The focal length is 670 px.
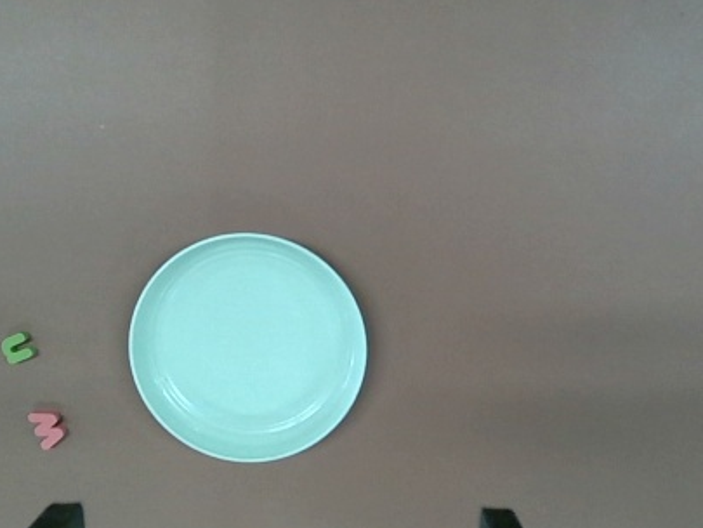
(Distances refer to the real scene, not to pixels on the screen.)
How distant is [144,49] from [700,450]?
1.943 feet

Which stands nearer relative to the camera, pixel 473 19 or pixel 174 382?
pixel 473 19

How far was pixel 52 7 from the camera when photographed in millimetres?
536

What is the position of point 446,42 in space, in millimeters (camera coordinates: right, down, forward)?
(76, -178, 546)

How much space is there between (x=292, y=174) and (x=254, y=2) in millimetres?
139

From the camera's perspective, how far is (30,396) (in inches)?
23.08

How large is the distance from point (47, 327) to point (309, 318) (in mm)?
230

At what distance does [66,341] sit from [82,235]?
0.095m

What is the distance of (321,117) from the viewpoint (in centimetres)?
55.3

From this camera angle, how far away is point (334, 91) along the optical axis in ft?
1.805

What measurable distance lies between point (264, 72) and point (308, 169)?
0.086m

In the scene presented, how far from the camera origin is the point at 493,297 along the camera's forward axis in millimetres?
579

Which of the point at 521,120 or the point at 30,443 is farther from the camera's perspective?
the point at 30,443

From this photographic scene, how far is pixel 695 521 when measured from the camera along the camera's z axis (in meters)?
0.613

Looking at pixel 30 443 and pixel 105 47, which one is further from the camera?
pixel 30 443

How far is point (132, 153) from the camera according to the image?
55.5cm

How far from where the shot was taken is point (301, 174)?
0.560 meters

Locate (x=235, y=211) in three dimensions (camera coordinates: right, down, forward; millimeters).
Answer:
(-98, -44, 564)

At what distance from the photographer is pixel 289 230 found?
567 mm

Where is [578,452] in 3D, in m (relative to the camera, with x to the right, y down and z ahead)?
(0.203, 0.169, 0.602)
